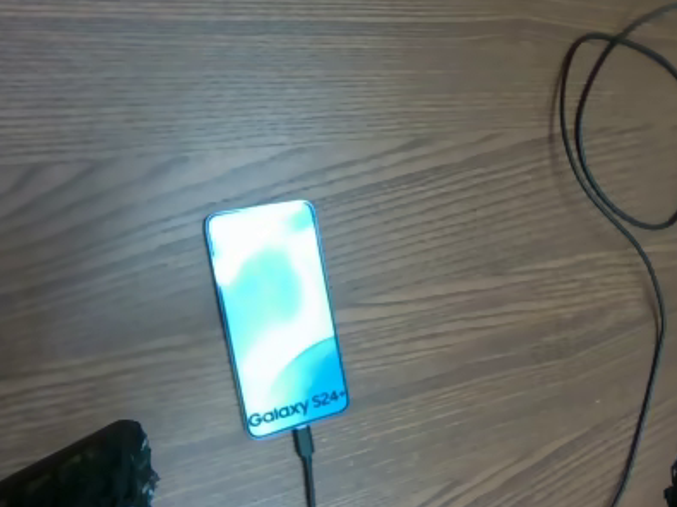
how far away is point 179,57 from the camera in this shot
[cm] 39.4
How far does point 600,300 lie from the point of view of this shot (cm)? 50.7
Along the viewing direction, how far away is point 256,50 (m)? 0.410
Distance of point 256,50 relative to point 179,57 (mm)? 52
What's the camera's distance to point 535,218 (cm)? 48.4
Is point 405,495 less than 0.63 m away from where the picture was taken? Yep.
